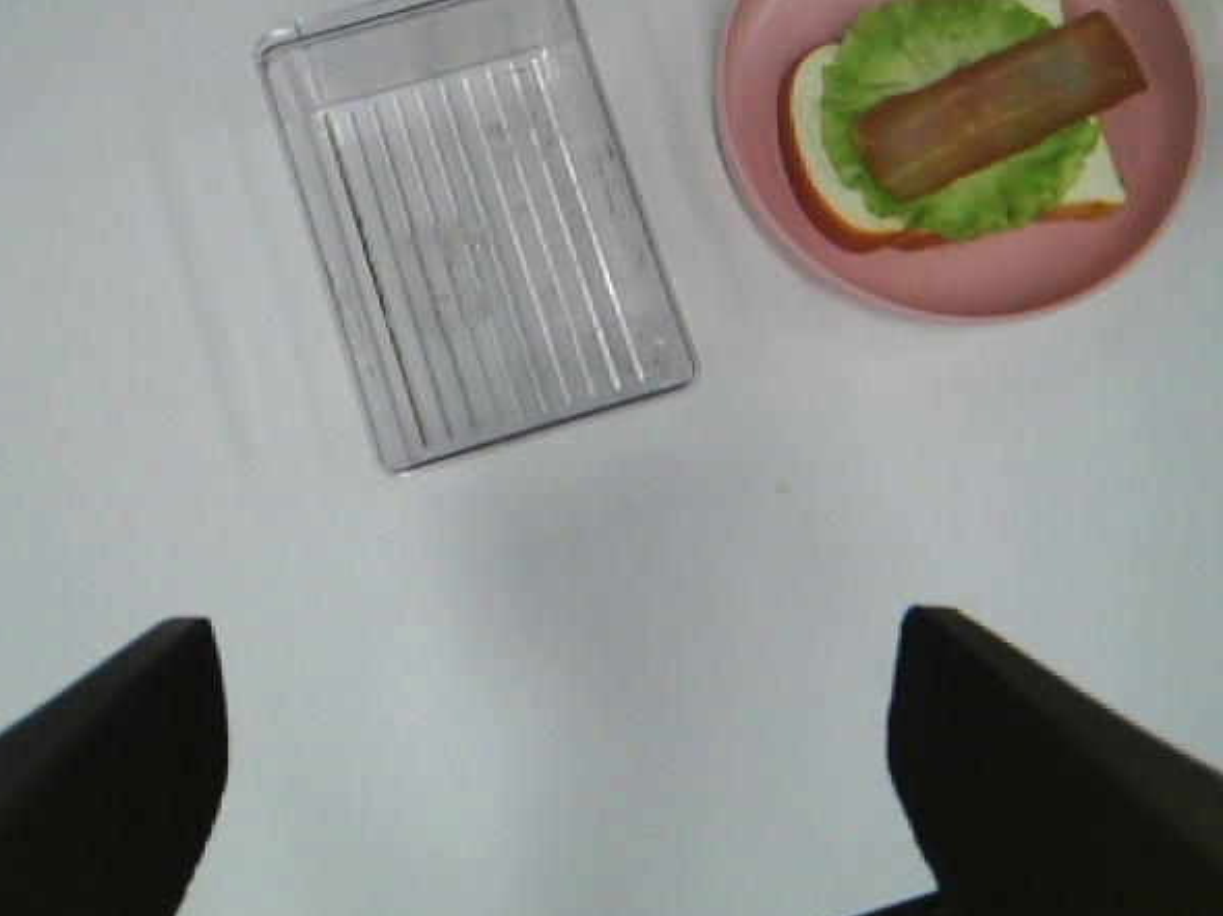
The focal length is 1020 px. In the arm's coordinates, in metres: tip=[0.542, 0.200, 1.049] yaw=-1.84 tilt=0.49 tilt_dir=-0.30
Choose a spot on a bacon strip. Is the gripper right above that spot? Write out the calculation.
Bacon strip: at (1004, 102)
Spot straight below the gripper: (522, 580)
Gap right in the picture ≈ 0.200 m
Gap up in the picture ≈ 0.207 m
Picture right, in the arm's axes = (cos(yaw), sin(yaw)) = (cos(-1.84), sin(-1.84)) = (-0.266, -0.964)
Picture up, in the arm's axes = (-sin(yaw), cos(yaw)) = (0.964, -0.266)
Move = gap right × picture right + gap up × picture up = 0.200 × (-0.266, -0.964) + 0.207 × (0.964, -0.266) = (0.146, -0.248) m
Goal = tip + move = (0.542, 0.200) + (0.146, -0.248) = (0.688, -0.048) m
Distance to move = √(0.146² + (-0.248)²) = 0.288 m
Lined up (within 0.02 m)? 0.288 ≥ 0.02, so no
